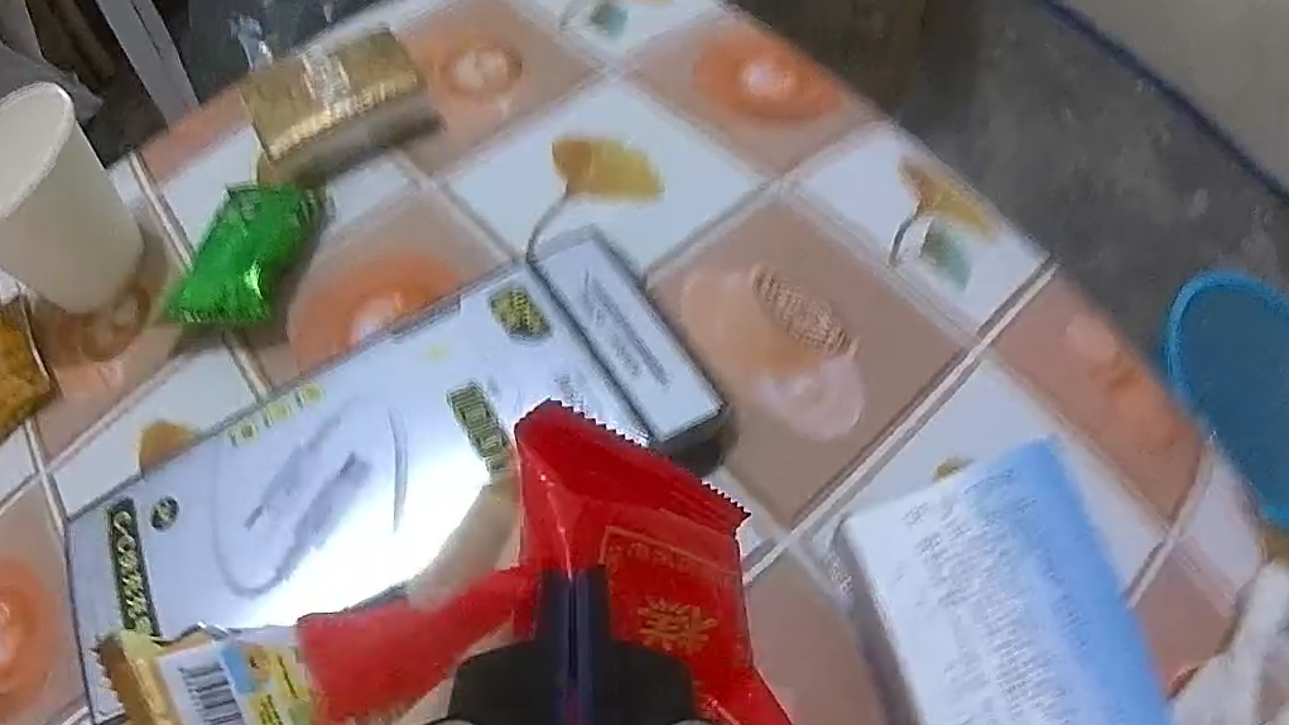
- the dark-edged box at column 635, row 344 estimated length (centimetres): 9
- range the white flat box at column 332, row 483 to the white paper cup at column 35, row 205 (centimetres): 16
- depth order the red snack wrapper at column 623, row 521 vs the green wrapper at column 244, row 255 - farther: green wrapper
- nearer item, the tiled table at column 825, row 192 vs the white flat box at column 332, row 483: white flat box
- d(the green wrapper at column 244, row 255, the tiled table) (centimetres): 22
